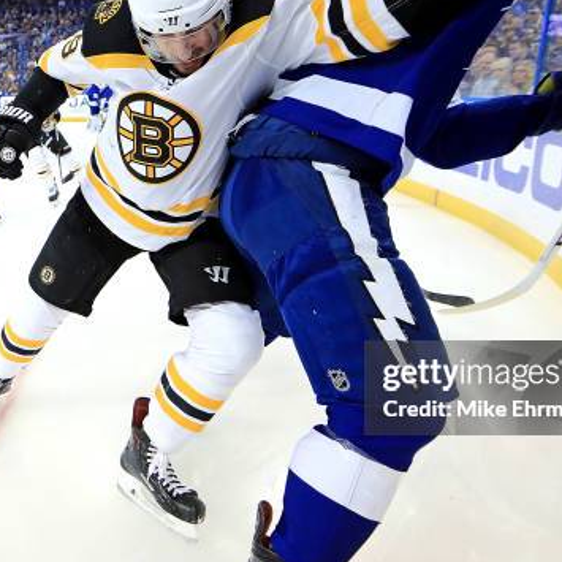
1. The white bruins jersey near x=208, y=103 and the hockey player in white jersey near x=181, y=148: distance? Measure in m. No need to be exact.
roughly 0.1 m
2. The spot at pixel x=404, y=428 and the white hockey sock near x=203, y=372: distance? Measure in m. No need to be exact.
roughly 0.5 m
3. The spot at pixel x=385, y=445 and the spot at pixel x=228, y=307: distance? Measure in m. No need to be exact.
roughly 0.5 m
